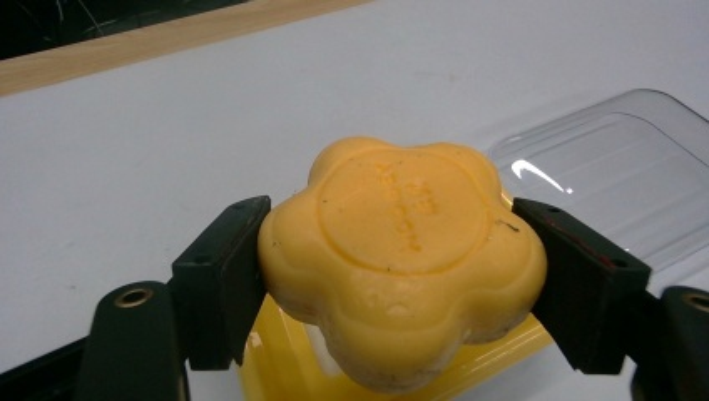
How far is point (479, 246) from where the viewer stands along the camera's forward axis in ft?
0.227

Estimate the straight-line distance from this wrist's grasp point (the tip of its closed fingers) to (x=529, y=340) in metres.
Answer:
0.068

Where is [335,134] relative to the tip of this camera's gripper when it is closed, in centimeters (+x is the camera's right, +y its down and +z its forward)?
(-2.2, -5.0, 12.0)

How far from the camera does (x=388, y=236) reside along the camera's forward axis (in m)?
0.070

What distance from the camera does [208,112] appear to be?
246mm

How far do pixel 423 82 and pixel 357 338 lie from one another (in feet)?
0.758

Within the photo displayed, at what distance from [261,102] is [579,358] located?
0.232 m

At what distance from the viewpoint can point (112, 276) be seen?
0.593 ft

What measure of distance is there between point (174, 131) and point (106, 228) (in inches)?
2.95

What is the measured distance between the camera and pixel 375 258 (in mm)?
67

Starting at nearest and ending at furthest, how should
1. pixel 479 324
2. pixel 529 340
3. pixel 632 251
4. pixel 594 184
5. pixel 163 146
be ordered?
1. pixel 479 324
2. pixel 529 340
3. pixel 632 251
4. pixel 594 184
5. pixel 163 146

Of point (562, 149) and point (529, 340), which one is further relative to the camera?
point (562, 149)

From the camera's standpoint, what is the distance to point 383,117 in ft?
0.791

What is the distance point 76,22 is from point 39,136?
1.334 metres

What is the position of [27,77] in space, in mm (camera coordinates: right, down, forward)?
(-259, -98, 285)

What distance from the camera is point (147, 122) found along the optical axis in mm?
241

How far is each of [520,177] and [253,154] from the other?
16.1 cm

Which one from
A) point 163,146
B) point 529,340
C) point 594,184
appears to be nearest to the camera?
point 529,340

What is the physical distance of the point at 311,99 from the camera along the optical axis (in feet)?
0.825

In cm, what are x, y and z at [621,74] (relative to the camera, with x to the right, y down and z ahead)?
(19.4, -9.2, 26.2)

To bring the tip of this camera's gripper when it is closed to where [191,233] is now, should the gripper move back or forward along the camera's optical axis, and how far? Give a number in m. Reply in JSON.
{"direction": "forward", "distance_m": 0.080}

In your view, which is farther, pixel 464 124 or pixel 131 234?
pixel 464 124

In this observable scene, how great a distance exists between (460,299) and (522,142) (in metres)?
0.188

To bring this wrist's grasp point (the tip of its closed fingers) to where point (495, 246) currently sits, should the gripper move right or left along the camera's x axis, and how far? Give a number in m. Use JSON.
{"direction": "right", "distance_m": 0.018}

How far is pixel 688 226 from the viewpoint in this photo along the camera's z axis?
0.191 metres

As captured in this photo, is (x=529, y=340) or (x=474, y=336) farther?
(x=529, y=340)

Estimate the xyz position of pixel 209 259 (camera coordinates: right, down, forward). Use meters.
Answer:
(-0.027, 0.011, 0.066)
